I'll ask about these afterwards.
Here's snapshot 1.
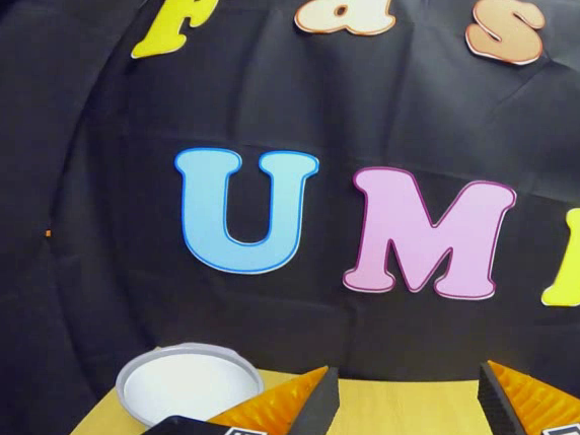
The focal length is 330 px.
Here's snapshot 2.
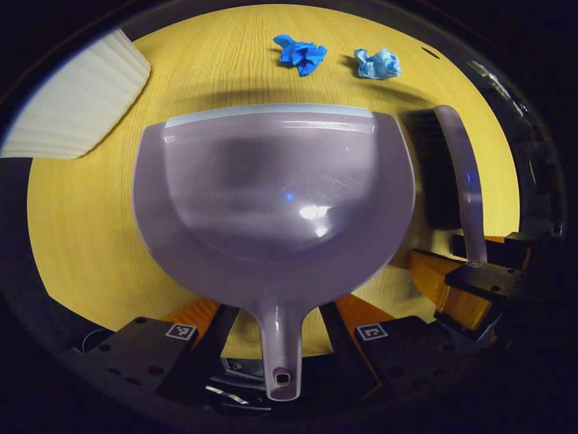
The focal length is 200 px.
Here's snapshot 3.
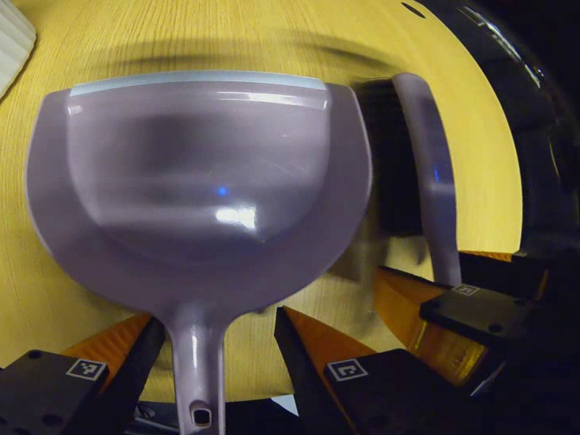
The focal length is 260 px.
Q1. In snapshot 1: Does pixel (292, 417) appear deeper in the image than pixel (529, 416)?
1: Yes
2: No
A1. 1: Yes

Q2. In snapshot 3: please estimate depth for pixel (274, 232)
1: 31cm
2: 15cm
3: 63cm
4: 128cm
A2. 2: 15cm

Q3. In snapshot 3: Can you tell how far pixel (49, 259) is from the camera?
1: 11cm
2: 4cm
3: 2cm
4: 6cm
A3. 1: 11cm

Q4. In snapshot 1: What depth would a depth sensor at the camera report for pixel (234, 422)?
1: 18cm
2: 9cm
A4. 2: 9cm

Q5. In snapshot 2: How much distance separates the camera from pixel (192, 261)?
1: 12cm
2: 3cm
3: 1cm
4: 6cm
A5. 1: 12cm

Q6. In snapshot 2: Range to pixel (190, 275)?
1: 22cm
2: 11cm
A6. 2: 11cm

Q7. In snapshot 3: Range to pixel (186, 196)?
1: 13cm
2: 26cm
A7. 1: 13cm

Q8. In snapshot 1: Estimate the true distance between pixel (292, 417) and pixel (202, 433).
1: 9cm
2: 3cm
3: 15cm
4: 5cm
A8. 2: 3cm

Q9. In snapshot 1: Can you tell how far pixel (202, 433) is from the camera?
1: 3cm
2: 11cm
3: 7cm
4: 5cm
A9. 3: 7cm

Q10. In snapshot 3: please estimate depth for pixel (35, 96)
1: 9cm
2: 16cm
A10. 1: 9cm

